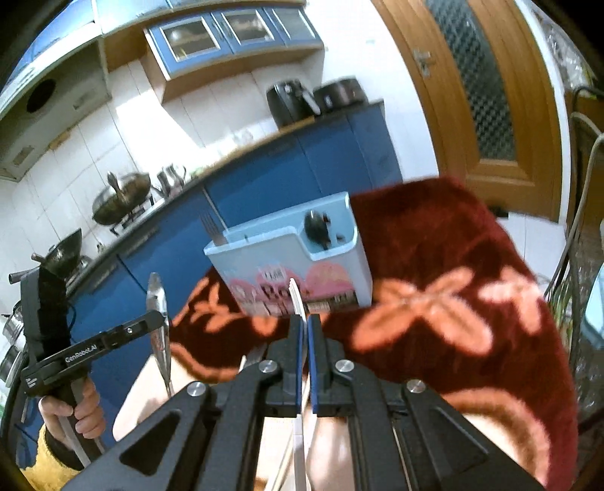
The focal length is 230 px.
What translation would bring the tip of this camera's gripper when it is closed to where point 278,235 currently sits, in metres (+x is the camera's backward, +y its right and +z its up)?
(-0.099, -0.025, 0.062)

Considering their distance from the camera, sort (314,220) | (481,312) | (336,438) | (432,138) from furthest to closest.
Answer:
(432,138), (314,220), (481,312), (336,438)

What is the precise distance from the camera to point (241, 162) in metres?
0.786

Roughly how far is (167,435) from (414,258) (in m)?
0.299

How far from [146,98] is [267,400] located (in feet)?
4.858

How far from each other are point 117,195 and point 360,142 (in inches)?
47.62

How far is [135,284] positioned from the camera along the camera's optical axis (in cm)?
63.6

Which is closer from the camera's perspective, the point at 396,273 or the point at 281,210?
the point at 396,273

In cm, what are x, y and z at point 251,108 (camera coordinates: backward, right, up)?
(-121.0, -32.3, 97.3)

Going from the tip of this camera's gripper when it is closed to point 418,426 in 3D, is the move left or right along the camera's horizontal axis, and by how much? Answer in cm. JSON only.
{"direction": "right", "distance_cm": 3.3}

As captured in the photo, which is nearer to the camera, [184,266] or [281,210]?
[184,266]

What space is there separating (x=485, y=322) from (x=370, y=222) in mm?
262

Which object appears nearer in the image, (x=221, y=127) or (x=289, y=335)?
(x=289, y=335)

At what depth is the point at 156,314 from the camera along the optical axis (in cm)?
18.8

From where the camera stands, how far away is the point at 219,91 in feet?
3.470

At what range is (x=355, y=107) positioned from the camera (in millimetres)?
1052

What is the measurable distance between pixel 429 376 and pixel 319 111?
125.2 cm

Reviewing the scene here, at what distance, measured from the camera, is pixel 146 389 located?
27.2 cm

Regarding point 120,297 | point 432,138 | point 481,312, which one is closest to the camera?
point 481,312

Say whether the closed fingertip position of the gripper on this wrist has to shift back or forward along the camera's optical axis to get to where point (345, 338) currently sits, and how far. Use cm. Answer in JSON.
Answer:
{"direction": "forward", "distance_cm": 9.7}

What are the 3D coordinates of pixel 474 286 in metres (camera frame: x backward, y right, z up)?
(-0.200, 0.186, -0.027)

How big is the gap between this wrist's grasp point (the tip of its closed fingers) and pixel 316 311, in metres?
0.151

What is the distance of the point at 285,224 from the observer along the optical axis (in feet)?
0.964

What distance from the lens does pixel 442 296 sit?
0.209 meters

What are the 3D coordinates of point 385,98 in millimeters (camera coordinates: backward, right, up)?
(-1143, 529, 1049)

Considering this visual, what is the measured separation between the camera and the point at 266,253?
24.5cm

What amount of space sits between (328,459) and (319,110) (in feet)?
4.307
